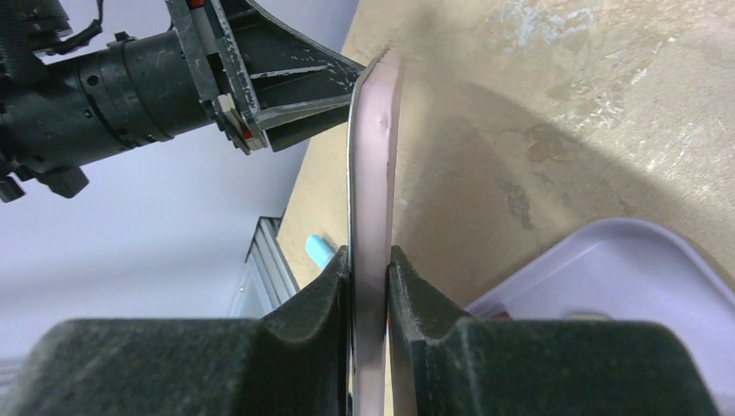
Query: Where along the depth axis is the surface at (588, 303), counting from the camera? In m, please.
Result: I'd estimate 0.201 metres.
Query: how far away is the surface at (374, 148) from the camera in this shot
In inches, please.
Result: Estimated at 4.0 inches.
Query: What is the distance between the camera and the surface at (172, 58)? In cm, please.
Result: Close to 20.5 centimetres.
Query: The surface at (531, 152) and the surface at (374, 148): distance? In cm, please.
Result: Approximately 16.5 centimetres.
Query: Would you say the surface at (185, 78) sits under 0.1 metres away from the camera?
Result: no
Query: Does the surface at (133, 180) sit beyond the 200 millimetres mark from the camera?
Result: yes
